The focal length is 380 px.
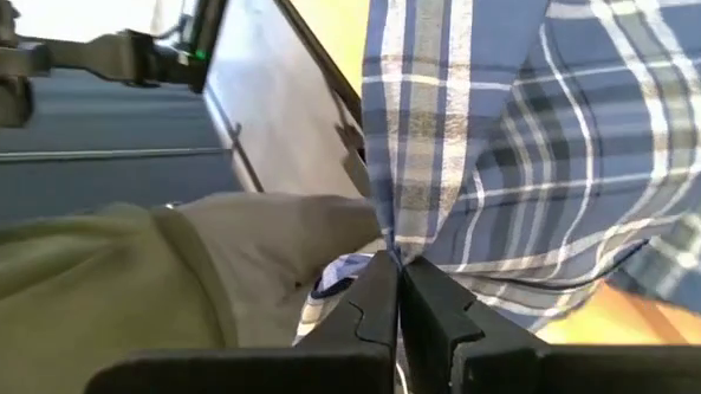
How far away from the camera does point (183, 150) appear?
2443 mm

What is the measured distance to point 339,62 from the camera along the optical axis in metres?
0.442

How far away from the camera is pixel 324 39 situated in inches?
18.09

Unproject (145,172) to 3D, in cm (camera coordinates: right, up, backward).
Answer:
(-116.3, 14.1, -221.9)

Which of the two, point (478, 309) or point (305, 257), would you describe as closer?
point (478, 309)

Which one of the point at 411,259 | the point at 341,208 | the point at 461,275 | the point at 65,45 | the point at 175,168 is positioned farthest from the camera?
the point at 175,168

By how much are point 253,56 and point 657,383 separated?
8.212ft

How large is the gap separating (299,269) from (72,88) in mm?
2355

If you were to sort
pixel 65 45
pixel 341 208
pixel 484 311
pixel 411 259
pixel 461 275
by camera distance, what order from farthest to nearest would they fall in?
pixel 341 208, pixel 65 45, pixel 461 275, pixel 411 259, pixel 484 311

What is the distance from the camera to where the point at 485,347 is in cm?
5.6

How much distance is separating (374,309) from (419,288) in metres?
0.014

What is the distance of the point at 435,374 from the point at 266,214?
2.111 feet

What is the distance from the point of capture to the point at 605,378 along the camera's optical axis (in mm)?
34

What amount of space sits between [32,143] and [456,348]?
8.330 feet

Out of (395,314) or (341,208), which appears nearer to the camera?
(395,314)

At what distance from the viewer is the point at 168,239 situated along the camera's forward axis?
21.90 inches

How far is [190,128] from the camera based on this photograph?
257.9 centimetres

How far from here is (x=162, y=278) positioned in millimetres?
518

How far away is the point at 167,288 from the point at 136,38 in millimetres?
399

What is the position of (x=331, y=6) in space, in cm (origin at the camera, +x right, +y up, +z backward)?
(-2.1, 21.8, -44.3)

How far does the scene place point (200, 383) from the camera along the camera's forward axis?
35mm

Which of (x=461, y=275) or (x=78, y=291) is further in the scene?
(x=78, y=291)

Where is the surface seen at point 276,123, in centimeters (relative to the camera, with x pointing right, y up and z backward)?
(-42.0, 41.5, -220.4)
